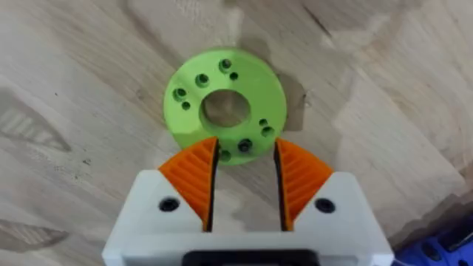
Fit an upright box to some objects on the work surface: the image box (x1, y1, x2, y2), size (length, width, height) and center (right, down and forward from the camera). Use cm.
green plastic disc: [164, 49, 287, 165]; [8.5, 8.1, 2.0]; [-0.7, -2.1, 19.9] cm

